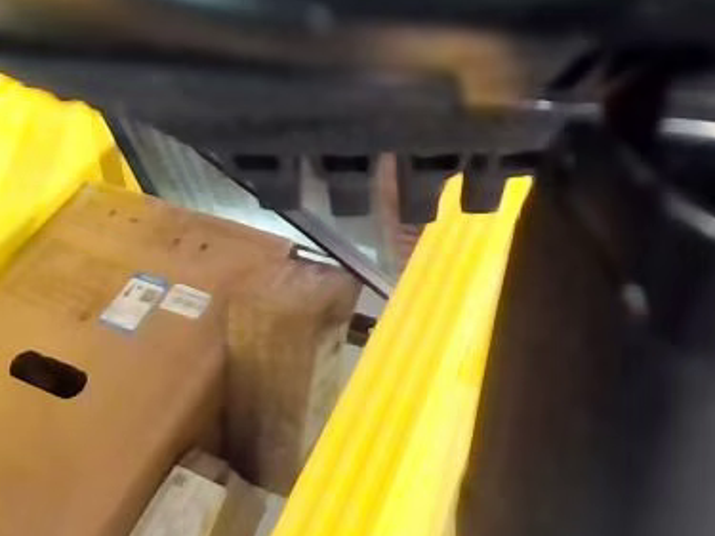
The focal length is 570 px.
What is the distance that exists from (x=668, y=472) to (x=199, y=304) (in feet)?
1.735

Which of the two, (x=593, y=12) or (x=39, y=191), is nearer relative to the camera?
(x=593, y=12)

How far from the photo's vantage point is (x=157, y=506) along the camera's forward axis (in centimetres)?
45.7

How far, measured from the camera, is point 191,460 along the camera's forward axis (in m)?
0.481

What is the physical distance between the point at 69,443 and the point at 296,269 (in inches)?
9.31

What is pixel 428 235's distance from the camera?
14.72 inches

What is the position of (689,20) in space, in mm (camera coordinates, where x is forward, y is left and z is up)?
(46, -28, 21)

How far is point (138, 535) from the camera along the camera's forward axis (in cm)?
44.8

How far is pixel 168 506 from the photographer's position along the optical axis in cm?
45.6

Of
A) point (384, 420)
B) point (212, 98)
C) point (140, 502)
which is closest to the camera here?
point (212, 98)

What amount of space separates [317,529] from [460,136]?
0.253m

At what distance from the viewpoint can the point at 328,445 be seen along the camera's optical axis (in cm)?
29.9

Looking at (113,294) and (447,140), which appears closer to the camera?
(447,140)

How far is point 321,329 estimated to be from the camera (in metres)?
0.493

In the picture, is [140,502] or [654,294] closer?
[654,294]

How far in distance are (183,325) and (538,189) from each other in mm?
506

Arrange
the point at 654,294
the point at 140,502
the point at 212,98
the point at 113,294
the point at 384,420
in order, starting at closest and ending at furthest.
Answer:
the point at 654,294, the point at 212,98, the point at 384,420, the point at 140,502, the point at 113,294

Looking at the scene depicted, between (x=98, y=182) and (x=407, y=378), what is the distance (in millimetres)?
520

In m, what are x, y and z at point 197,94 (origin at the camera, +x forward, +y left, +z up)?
(0.061, 0.017, 0.018)

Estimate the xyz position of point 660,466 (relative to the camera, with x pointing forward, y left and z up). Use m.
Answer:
(0.043, -0.024, -0.016)

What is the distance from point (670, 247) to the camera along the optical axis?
0.040m

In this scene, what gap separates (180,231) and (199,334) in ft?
0.449

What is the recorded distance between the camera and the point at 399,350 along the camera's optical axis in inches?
12.88
